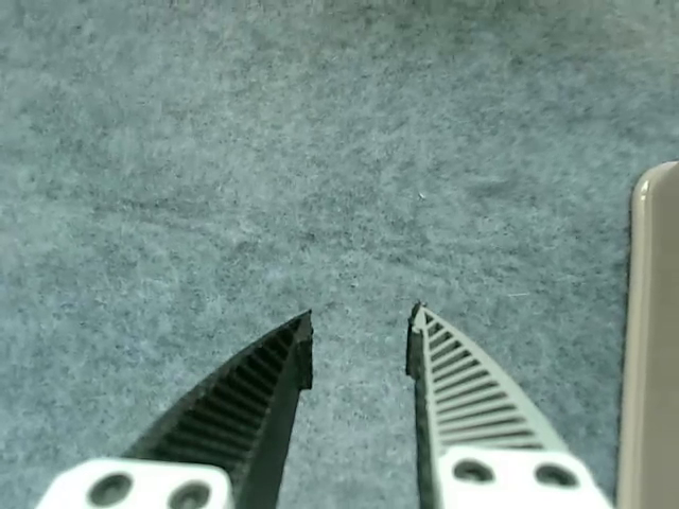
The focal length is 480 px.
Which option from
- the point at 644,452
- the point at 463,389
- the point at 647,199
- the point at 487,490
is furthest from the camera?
the point at 647,199

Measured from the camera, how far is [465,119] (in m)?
0.189

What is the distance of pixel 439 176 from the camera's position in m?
0.183

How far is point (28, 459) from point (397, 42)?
0.683ft

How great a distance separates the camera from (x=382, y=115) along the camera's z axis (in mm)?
191

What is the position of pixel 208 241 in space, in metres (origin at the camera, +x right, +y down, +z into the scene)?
(-0.049, -0.005, 0.181)

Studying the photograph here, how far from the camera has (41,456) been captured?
163 millimetres

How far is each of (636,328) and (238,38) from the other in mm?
189

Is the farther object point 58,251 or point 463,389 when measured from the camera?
point 58,251

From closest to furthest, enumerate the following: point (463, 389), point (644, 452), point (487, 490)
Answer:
point (487, 490) < point (463, 389) < point (644, 452)

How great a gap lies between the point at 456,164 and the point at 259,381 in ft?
0.390

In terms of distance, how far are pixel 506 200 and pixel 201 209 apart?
115mm

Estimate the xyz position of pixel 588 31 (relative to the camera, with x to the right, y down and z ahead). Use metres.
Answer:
(0.102, -0.091, 0.197)

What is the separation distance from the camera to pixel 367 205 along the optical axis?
18.1 cm

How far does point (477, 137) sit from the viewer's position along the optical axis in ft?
0.611

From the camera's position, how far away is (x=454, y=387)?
9.7 cm

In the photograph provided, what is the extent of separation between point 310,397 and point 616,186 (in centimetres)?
13.5

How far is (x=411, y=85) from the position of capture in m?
0.194

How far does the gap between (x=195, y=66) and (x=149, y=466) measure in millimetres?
172

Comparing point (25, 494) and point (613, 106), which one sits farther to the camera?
point (613, 106)

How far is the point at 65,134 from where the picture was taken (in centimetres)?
19.7

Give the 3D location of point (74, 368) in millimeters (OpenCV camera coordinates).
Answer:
(-93, 40, 170)
